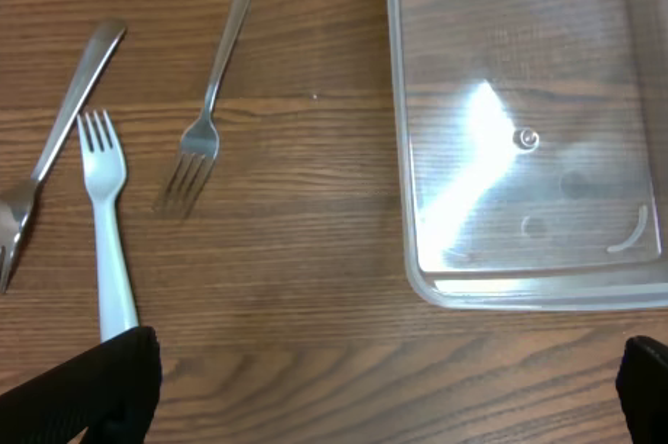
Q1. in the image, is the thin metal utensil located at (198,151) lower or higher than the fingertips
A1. Higher

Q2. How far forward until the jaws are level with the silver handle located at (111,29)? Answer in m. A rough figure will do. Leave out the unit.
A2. 0.25

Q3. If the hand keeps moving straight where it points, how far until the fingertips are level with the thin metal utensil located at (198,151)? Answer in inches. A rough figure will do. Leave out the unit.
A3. 8

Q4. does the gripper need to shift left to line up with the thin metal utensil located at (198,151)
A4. Yes

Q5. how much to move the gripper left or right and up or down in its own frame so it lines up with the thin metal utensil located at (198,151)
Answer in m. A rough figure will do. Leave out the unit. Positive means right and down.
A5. (-0.12, 0.04)

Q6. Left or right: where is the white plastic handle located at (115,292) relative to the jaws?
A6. left

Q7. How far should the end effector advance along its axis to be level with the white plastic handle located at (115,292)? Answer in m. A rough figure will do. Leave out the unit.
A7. 0.15

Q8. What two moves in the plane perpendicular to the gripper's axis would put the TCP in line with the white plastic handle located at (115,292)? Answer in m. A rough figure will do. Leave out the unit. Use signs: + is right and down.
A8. (-0.16, 0.11)

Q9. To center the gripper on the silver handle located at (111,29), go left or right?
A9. left

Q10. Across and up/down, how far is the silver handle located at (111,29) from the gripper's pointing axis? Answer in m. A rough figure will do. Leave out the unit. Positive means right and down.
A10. (-0.19, -0.03)

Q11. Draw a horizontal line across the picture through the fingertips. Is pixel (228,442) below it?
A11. Yes

